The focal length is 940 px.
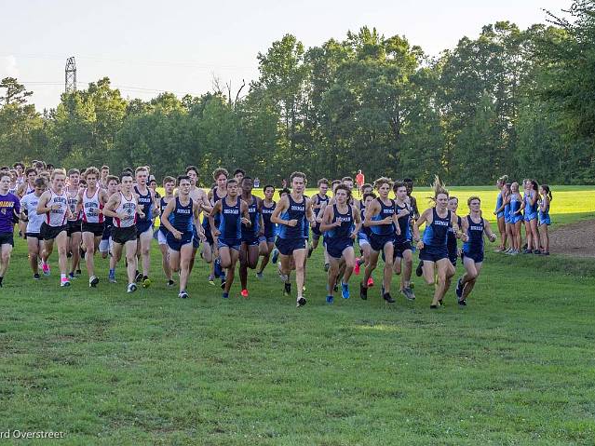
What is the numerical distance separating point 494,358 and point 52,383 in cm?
487

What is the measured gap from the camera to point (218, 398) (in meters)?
8.49

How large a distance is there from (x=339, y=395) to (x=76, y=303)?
22.1 ft

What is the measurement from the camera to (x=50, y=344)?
10925 mm

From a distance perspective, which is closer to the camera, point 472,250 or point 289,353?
point 289,353

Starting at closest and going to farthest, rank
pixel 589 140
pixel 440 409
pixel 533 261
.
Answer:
pixel 440 409
pixel 533 261
pixel 589 140

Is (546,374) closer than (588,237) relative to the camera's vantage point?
Yes

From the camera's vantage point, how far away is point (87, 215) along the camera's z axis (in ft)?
53.9

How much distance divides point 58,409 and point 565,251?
17833mm

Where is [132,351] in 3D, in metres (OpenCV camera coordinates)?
(-1.86, 1.45, 10.56)

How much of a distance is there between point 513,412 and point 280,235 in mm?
7716

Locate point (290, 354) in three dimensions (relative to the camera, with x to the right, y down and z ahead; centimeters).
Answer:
(-8, 148, 1058)

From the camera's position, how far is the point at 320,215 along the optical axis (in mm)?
16904

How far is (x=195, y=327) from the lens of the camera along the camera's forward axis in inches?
486

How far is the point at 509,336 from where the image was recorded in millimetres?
12240

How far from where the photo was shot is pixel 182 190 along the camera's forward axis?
51.0 ft

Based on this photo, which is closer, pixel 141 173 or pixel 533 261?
pixel 141 173

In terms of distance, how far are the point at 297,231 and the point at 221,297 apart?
1731 mm

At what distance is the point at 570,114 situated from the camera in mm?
23597

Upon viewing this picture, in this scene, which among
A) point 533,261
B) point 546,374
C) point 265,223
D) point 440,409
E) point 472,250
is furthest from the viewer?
point 533,261

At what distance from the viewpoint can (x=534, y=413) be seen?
812cm

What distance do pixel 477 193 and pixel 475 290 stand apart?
124 ft

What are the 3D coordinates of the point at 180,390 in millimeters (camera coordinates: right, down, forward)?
(-1096, 1566, 8757)
